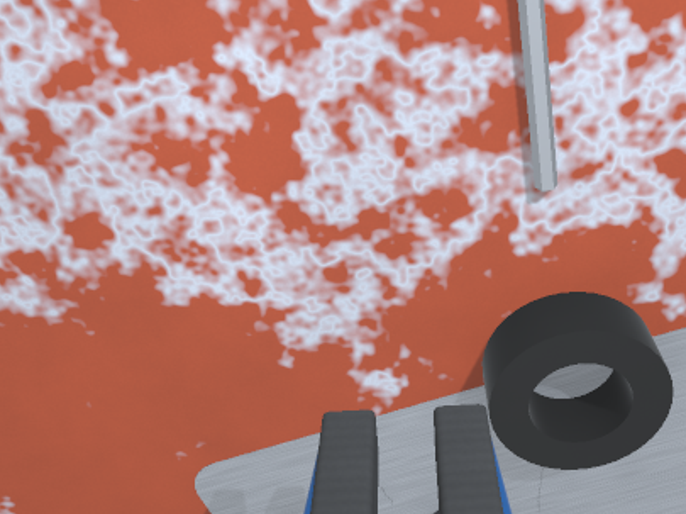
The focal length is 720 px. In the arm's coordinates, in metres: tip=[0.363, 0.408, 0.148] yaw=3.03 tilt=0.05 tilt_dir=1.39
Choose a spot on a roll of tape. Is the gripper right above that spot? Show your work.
Roll of tape: pixel (586, 416)
Spot straight below the gripper: (401, 206)
Gap right in the image ~ 0.057 m
Gap up in the image ~ -0.076 m
Image right, in the arm's axes = (cos(yaw), sin(yaw)) = (cos(3.03), sin(3.03)) = (-0.994, 0.111)
Image up, in the arm's axes = (-sin(yaw), cos(yaw)) = (-0.111, -0.994)
Move = gap right * image right + gap up * image up = 0.057 * (-0.994, 0.111) + (-0.076) * (-0.111, -0.994) = (-0.048, 0.082) m
Goal = tip + move = (0.363, 0.408) + (-0.048, 0.082) = (0.315, 0.490) m
Length of the move = sqrt((-0.048)**2 + 0.082**2) = 0.095 m
Lined up (within 0.02 m)? 0.095 >= 0.02, so no
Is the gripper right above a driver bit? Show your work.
Driver bit: pixel (536, 60)
Spot straight below the gripper: (401, 206)
Gap right in the image ~ 0.037 m
Gap up in the image ~ 0.044 m
Image right, in the arm's axes = (cos(yaw), sin(yaw)) = (cos(3.03), sin(3.03)) = (-0.994, 0.111)
Image up, in the arm's axes = (-sin(yaw), cos(yaw)) = (-0.111, -0.994)
Move = gap right * image right + gap up * image up = 0.037 * (-0.994, 0.111) + 0.044 * (-0.111, -0.994) = (-0.042, -0.040) m
Goal = tip + move = (0.363, 0.408) + (-0.042, -0.040) = (0.321, 0.368) m
Length of the move = sqrt((-0.042)**2 + (-0.040)**2) = 0.058 m
Lined up (within 0.02 m)? 0.058 >= 0.02, so no
